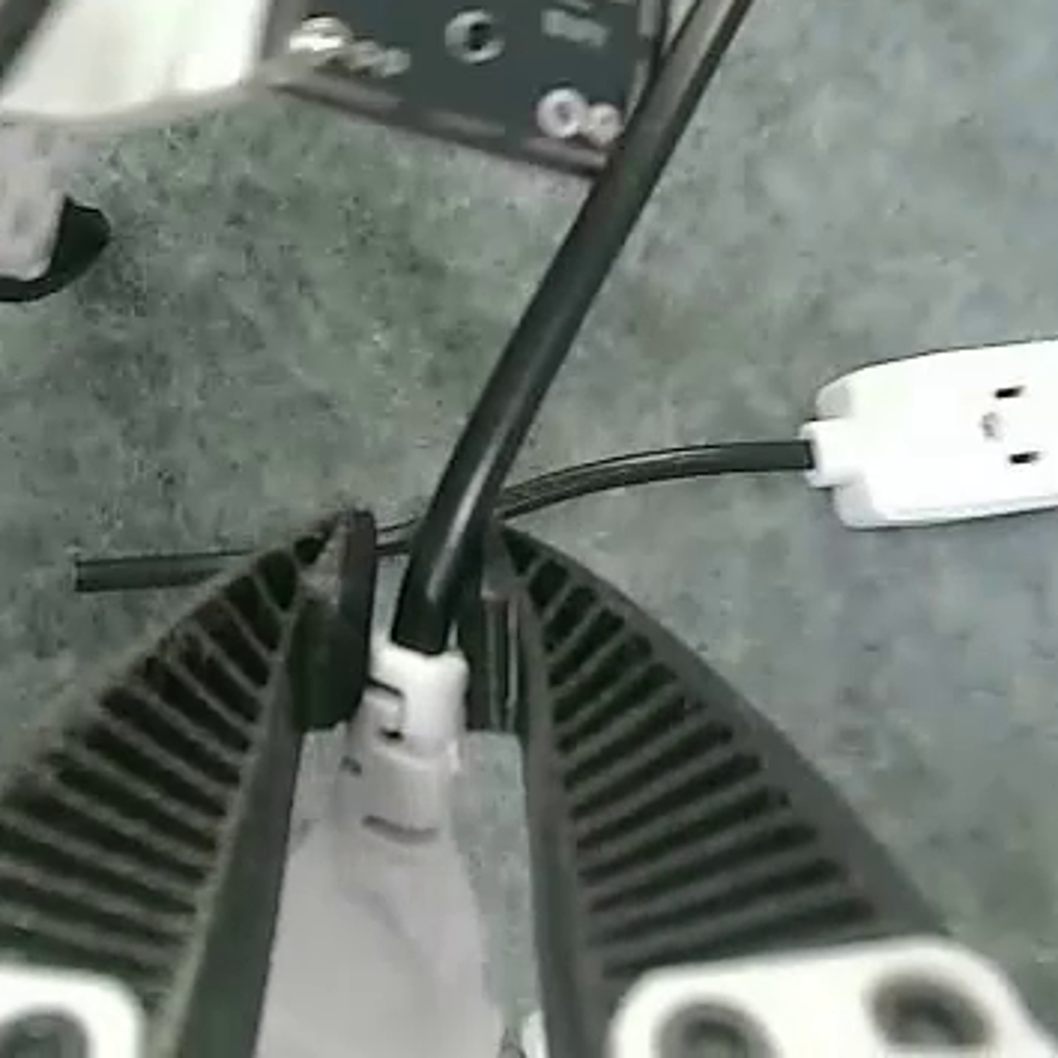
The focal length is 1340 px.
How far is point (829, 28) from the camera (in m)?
0.28
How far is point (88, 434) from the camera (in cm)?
23.4
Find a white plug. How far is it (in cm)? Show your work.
Location: (936, 437)
Endpoints: (948, 351), (971, 517)
Span in the image = sqrt((971 - 948)**2 + (517 - 351)**2) = 168 px
Actual span ~ 3.0 cm
Depth = focal length * actual span / span in the image = 1340 * 3.0 / 168 = 23.9 cm
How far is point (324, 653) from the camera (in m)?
0.11
